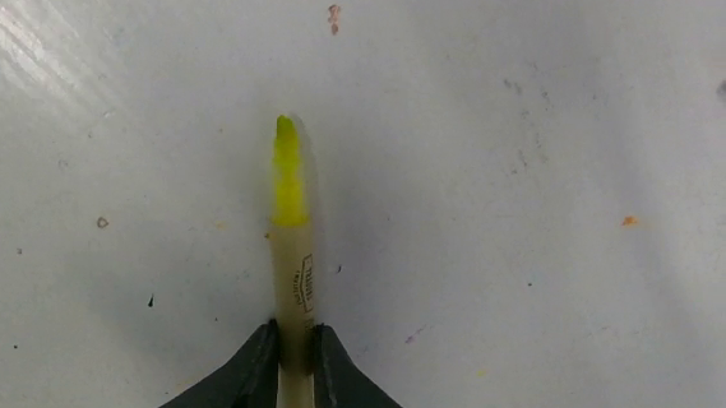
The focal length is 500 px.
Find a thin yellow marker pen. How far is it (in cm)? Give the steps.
Position in the image: (290, 233)
Opposite edges: (274, 279), (311, 278)
Size in pixels = √((311 − 274)² + (279 − 278)²) = 37 px
True size ≈ 1.0 cm
Distance from the camera = focal length × true size / size in pixels = 500 × 1.0 / 37 = 13.5 cm
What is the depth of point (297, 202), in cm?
12.7
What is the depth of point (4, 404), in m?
0.149
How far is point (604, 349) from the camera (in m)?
0.173
